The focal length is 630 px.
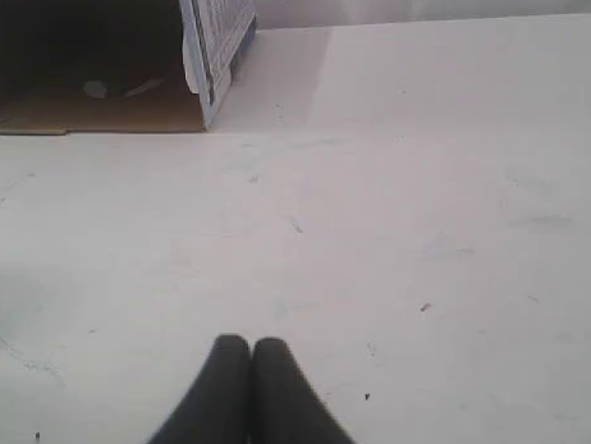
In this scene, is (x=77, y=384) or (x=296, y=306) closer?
(x=77, y=384)

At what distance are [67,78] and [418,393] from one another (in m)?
0.506

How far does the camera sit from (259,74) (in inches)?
24.10

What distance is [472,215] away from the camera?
1.329ft

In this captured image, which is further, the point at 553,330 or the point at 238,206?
the point at 238,206

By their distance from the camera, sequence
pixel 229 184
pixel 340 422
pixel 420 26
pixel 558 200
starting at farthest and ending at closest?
1. pixel 420 26
2. pixel 229 184
3. pixel 558 200
4. pixel 340 422

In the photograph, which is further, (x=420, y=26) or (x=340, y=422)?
(x=420, y=26)

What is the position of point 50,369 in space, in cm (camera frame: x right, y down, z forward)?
(-13.1, 7.9, 33.1)

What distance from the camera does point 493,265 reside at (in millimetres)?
367

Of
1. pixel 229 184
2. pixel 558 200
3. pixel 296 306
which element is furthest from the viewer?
pixel 229 184

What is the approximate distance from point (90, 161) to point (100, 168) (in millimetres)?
16

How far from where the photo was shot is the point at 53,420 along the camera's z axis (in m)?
0.305

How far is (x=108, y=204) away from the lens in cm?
45.4

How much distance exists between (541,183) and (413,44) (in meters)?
0.259

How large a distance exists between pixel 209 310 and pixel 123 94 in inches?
12.66

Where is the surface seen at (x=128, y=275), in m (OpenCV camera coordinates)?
(-0.104, 0.034, 0.387)

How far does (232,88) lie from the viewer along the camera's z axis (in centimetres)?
59.4

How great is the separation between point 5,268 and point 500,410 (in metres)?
0.307

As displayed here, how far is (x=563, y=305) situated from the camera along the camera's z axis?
339mm

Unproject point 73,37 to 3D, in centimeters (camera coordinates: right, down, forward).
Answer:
(-25.4, -21.1, 70.5)

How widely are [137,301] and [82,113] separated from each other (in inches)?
10.87

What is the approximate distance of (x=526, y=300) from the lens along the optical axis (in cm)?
34.4

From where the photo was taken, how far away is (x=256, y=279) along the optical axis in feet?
1.227
